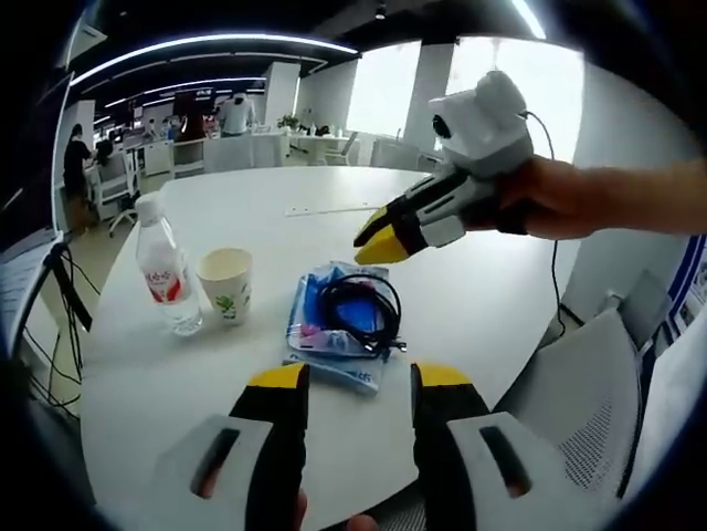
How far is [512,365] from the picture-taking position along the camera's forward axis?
0.891ft

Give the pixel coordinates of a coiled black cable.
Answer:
[359, 304]

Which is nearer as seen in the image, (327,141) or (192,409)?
(192,409)

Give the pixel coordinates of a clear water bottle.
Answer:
(166, 266)

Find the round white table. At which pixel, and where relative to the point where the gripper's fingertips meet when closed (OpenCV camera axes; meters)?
[277, 193], offset (-0.271, -0.283, 0.585)

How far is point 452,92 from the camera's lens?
7.610ft

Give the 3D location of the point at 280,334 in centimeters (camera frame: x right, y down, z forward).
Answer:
(-10.2, 8.9, 27.1)

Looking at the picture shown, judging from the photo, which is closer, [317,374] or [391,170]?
[317,374]

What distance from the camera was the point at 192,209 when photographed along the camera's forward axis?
1.723ft

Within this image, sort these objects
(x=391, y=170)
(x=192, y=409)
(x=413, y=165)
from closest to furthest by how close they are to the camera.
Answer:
(x=192, y=409) < (x=391, y=170) < (x=413, y=165)

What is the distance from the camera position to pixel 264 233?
47.3 cm

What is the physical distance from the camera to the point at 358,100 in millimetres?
3909

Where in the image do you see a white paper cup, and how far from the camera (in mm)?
[227, 282], 221 mm

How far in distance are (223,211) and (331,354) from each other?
0.51 m

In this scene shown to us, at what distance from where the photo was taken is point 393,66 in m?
2.98

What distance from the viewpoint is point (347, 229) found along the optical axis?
54.7 cm

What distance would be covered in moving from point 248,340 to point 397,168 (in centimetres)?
244.7

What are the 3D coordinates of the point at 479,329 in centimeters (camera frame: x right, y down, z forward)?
(19.3, 10.6, 33.2)

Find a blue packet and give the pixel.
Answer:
(314, 325)

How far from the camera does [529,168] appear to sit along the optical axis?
13.6 centimetres

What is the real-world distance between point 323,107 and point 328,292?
620.1 centimetres

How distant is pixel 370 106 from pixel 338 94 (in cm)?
136.2
